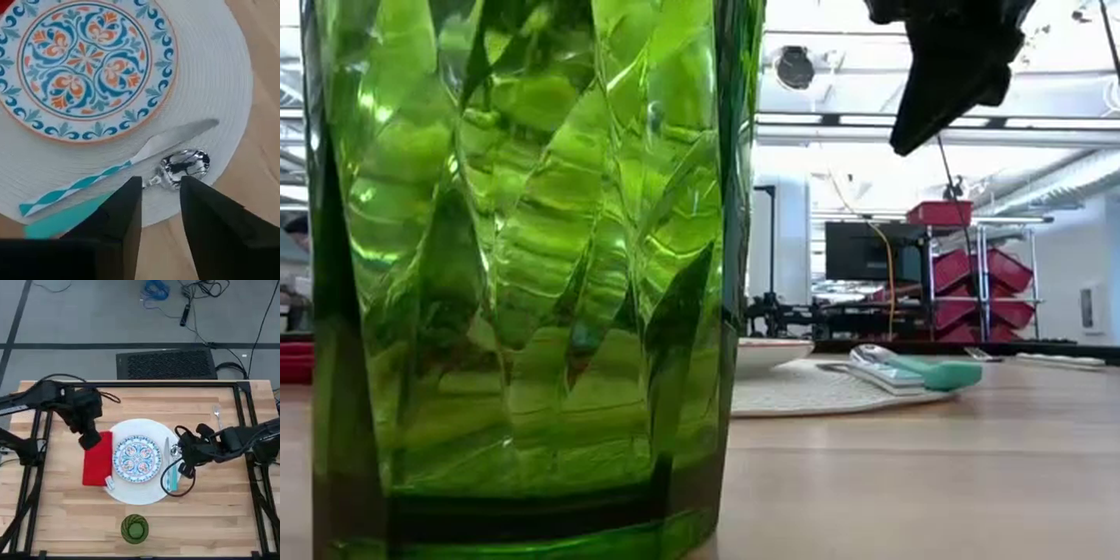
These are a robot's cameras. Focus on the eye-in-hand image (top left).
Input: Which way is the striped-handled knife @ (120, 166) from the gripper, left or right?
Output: My answer: left.
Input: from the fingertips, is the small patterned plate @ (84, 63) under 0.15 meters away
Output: no
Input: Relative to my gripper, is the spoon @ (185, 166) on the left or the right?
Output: I'm going with right.
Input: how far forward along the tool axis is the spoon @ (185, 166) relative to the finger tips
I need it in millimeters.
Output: Approx. 150 millimeters.
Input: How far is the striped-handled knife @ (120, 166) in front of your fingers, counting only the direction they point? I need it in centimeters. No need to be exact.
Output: Around 14 centimeters forward.
